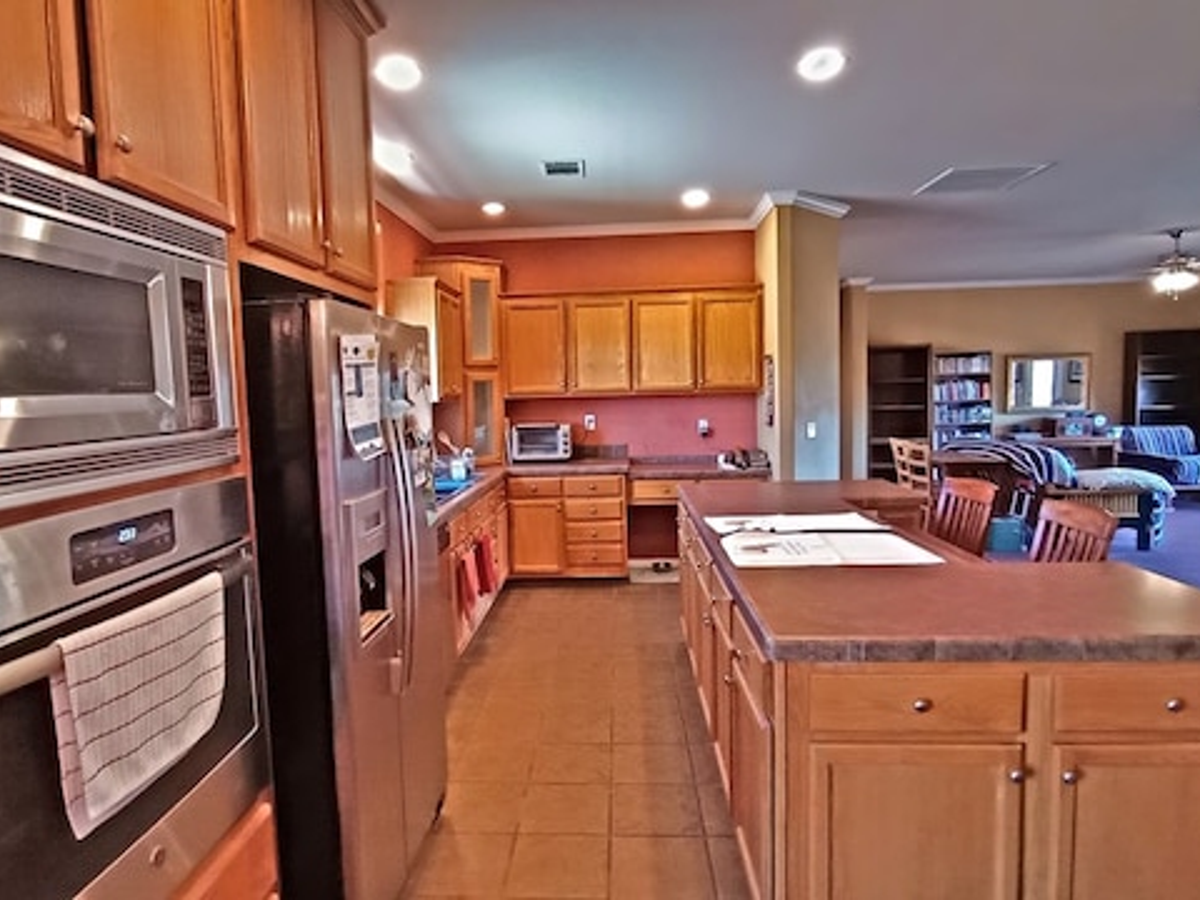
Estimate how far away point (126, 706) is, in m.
1.112
